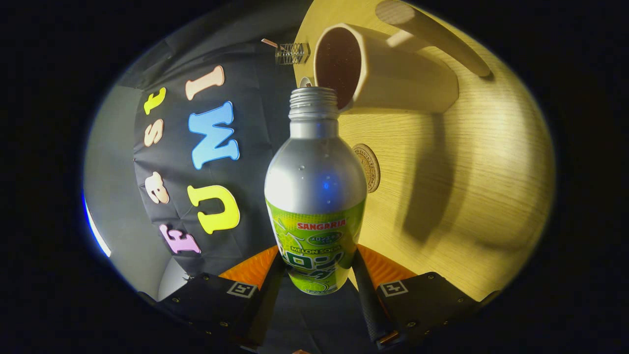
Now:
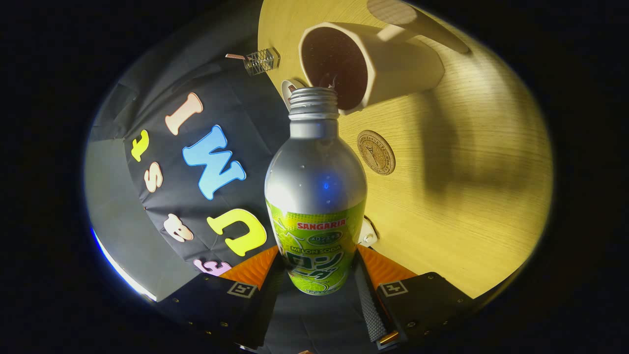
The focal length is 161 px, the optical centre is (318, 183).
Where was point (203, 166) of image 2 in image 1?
[203, 136]
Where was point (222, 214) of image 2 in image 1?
[203, 187]
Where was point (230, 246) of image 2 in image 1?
[201, 220]
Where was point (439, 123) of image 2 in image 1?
[434, 153]
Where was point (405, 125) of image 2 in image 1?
[399, 146]
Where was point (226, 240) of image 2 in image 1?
[199, 213]
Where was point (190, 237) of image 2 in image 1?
[166, 200]
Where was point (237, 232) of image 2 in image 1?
[211, 208]
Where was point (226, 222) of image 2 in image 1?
[205, 196]
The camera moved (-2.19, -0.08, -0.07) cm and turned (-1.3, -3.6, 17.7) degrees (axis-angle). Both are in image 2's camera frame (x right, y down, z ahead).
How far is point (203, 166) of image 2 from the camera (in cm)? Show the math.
In image 1: (203, 136)
Lens distortion: too large to triangulate
Depth by eye ≈ 70.9 cm
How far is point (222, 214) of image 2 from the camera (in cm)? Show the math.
In image 1: (203, 187)
Lens distortion: too large to triangulate
Depth by eye ≈ 76.8 cm
